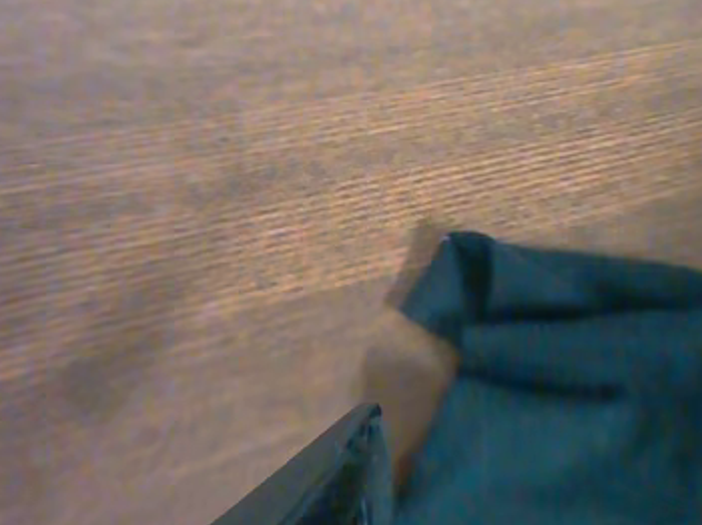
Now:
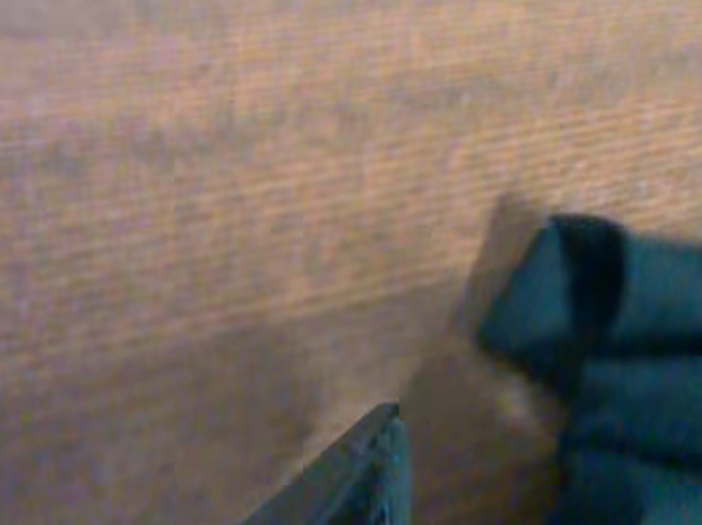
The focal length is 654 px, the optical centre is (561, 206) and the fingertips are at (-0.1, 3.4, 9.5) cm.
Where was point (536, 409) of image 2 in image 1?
[440, 357]
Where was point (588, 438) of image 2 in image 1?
[473, 374]
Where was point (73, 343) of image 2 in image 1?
[149, 316]
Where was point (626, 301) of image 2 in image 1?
[494, 288]
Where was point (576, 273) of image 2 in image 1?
[465, 270]
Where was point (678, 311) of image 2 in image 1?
[531, 294]
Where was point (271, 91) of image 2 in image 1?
[267, 154]
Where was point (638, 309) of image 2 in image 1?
[503, 293]
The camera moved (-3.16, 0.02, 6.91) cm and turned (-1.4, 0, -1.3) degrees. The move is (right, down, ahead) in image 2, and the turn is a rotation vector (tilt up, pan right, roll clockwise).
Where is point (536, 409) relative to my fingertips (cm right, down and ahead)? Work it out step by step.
Same point in image 1: (440, 357)
Lens distortion: small
Without the rotation = (440, 357) rotated by (1.4, 0, 1.3) degrees = (437, 337)
Parallax in x = 437 - 536 = -99 px
Pixels from centre = 437 - 561 = -124 px
Depth = (focal length * move right - pixels from centre * move ahead) / parallax = (654 * (-3.16) - (-124) * 6.91) / (-99) = (-2066.64 - (-856.84)) / (-99) = -1209.8 / (-99) = 12.2 cm
Right of the camera = (x - centre x) * depth / focal length = (536 - 561) * 12.2 / 654 = -0.5 cm
Down from the camera = (y - centre y) * depth / focal length = (409 - 206) * 12.2 / 654 = 3.8 cm
From the fingertips = (right, down, depth) - fingertips = (-0.5, 3.8, 12.2) - (-0.1, 3.4, 9.5) = (-0.4, 0.4, 2.7) cm
Would closing now pinch that exact spot? no
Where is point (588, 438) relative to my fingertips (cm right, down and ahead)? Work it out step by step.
Same point in image 1: (473, 374)
Lens distortion: small
Without the rotation = (473, 374) rotated by (1.4, 0, 1.3) degrees = (470, 355)
Parallax in x = 470 - 588 = -118 px
Pixels from centre = 470 - 561 = -91 px
Depth = (focal length * move right - pixels from centre * move ahead) / parallax = (654 * (-3.16) - (-91) * 6.91) / (-118) = (-2066.64 - (-628.81)) / (-118) = -1437.83 / (-118) = 12.2 cm
Right of the camera = (x - centre x) * depth / focal length = (588 - 561) * 12.2 / 654 = 0.5 cm
Down from the camera = (y - centre y) * depth / focal length = (438 - 206) * 12.2 / 654 = 4.3 cm
From the fingertips = (right, down, depth) - fingertips = (0.5, 4.3, 12.2) - (-0.1, 3.4, 9.5) = (0.6, 0.9, 2.7) cm
Would closing now pinch that exact spot? no
